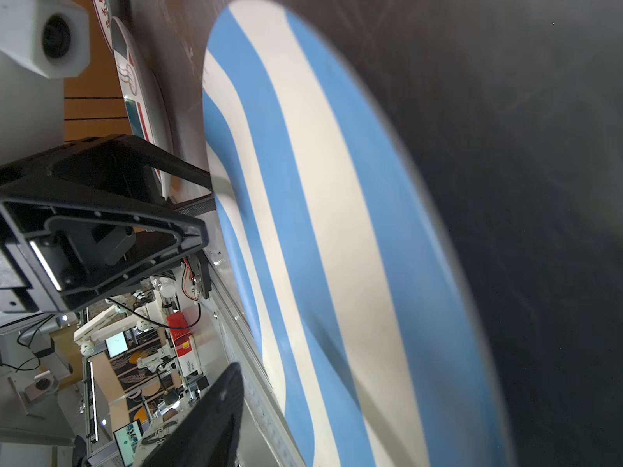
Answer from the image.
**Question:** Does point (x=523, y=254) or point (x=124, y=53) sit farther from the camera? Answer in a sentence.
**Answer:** Of point (x=523, y=254) and point (x=124, y=53), the more distant from the viewpoint is point (x=124, y=53).

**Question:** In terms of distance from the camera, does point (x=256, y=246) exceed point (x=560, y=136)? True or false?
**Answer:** True.

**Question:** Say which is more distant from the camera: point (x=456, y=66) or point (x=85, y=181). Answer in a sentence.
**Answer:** When point (x=456, y=66) and point (x=85, y=181) are compared by camera distance, the farther is point (x=85, y=181).

